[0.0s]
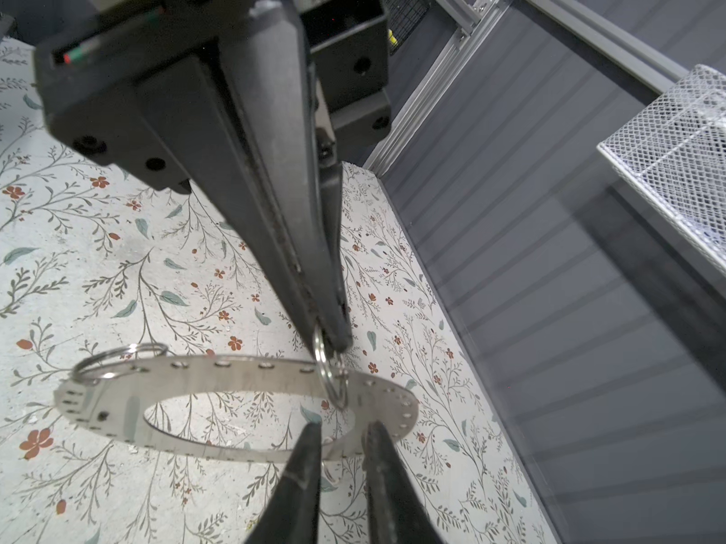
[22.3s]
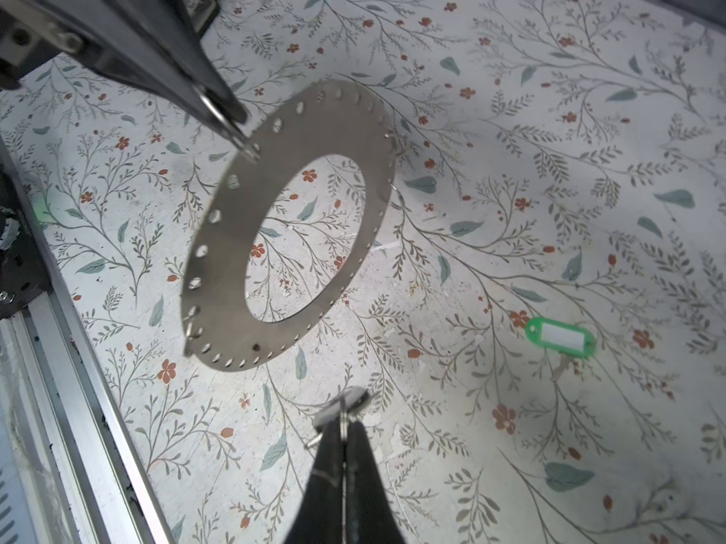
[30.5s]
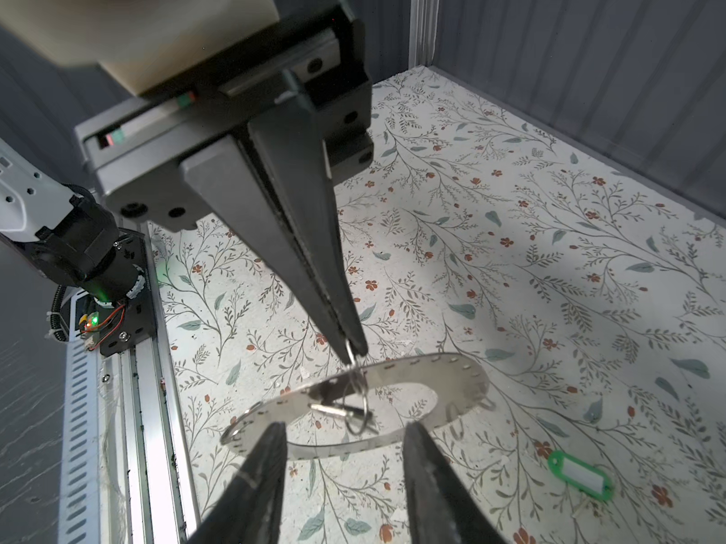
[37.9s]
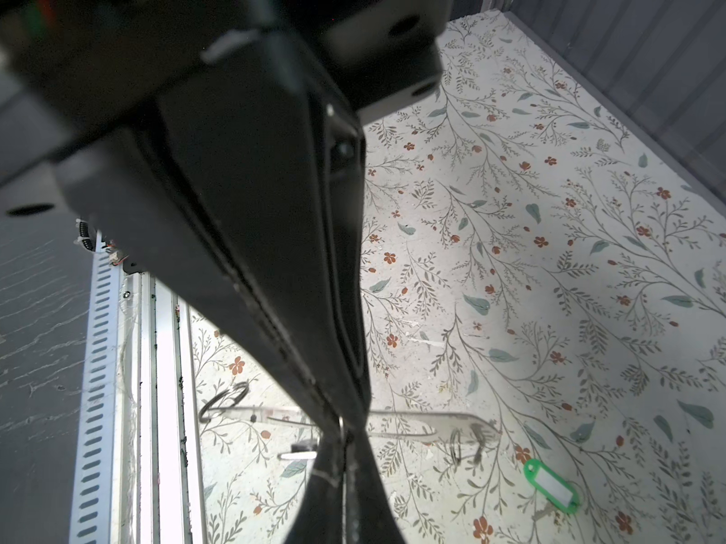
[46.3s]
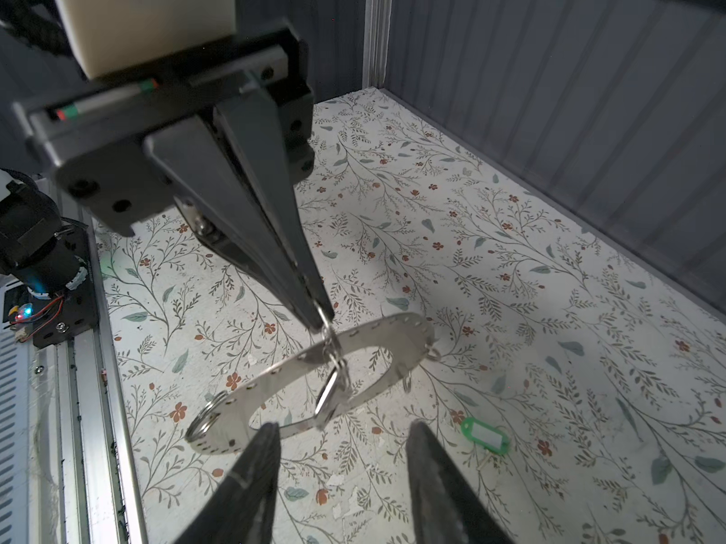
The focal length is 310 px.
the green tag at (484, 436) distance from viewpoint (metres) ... 0.341
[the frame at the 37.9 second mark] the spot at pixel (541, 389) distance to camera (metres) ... 0.343
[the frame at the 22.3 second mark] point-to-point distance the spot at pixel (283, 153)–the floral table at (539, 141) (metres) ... 0.315
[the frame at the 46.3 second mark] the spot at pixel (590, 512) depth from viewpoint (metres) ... 0.313
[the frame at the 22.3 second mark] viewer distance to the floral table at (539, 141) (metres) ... 0.324
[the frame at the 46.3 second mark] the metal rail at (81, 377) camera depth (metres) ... 0.353
